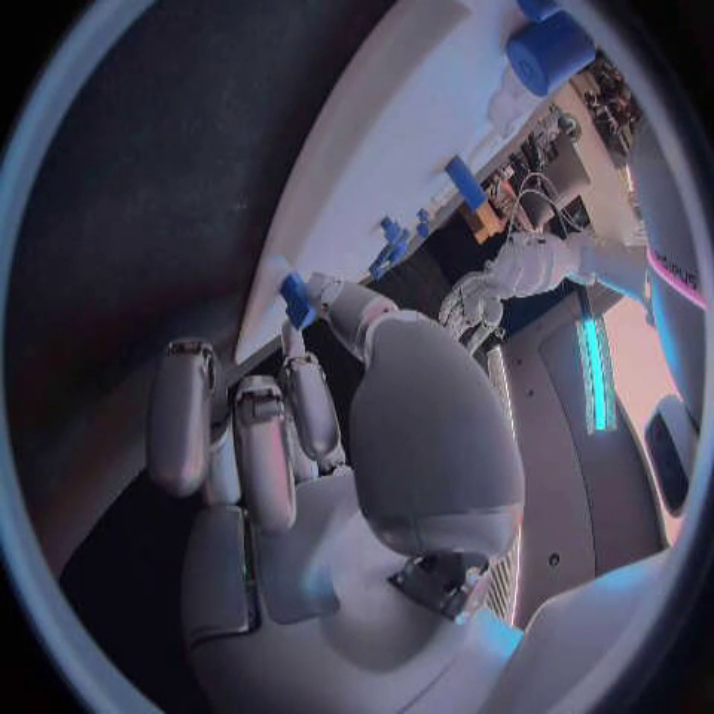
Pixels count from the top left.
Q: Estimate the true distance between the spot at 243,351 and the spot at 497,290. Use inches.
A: The distance separating the spot at 243,351 and the spot at 497,290 is roughly 16 in.
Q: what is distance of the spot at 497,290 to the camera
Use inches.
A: The photo places the spot at 497,290 at a depth of 13 in.
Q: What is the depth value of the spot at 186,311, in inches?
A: The spot at 186,311 appears at a camera distance of 3 in.
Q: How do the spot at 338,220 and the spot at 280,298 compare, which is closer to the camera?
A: Of the spot at 338,220 and the spot at 280,298, the one in front from the camera's view is the spot at 338,220.
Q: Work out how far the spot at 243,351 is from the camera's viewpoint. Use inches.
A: The camera is separated from the spot at 243,351 by 6 in.
